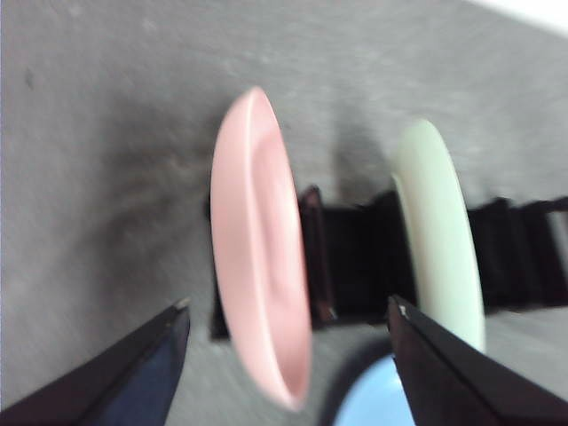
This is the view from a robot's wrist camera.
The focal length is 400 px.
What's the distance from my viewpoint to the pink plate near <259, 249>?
The distance from the camera to the pink plate near <259, 249> is 19.3 cm.
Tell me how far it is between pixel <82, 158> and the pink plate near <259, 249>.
The distance from pixel <82, 158> to the pink plate near <259, 249> is 22.7 cm.
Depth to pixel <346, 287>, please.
Pixel <346, 287> lies at roughly 38.3 cm from the camera.
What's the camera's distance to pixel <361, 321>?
Pixel <361, 321> is at a depth of 37.7 cm.
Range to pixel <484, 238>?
Looking through the camera, pixel <484, 238> is about 44.1 cm away.
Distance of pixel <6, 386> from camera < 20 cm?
no
